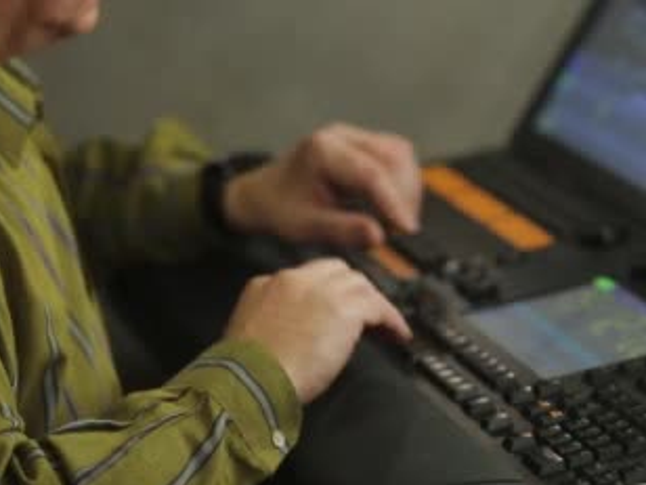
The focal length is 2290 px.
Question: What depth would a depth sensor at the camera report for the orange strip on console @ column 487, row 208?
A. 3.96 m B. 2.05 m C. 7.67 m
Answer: B

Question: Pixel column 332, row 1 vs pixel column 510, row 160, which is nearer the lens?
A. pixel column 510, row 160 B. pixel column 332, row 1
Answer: A

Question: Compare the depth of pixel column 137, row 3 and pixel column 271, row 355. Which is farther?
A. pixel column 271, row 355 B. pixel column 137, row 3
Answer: B

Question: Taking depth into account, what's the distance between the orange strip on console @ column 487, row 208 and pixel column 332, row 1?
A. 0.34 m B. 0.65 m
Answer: B

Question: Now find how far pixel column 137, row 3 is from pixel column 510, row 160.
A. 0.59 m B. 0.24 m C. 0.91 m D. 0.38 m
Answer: A

